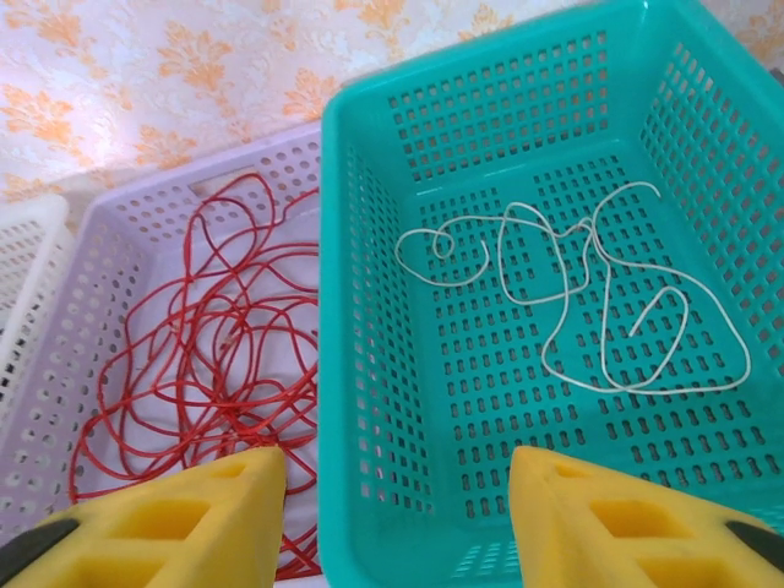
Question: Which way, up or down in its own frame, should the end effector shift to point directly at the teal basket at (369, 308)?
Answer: down

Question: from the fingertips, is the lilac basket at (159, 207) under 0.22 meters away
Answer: no

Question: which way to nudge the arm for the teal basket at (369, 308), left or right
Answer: left

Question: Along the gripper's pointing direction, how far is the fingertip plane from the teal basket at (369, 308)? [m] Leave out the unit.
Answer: 0.19

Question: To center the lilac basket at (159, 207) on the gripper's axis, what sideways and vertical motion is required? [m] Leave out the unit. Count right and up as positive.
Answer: -0.22, -0.05

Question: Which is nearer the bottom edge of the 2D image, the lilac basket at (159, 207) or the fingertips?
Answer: the fingertips

